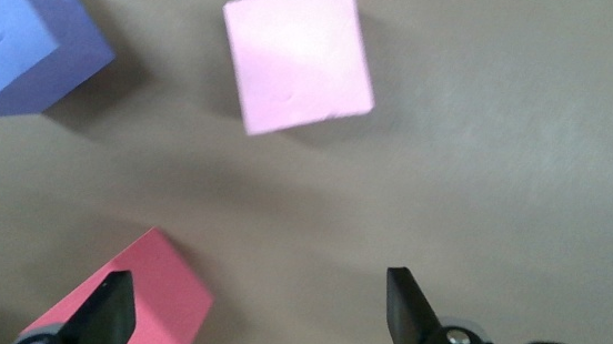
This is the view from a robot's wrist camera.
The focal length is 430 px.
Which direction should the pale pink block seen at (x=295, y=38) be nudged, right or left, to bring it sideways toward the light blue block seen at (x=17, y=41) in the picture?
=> left
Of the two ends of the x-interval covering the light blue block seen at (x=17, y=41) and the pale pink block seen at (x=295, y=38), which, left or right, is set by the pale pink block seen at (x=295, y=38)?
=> right
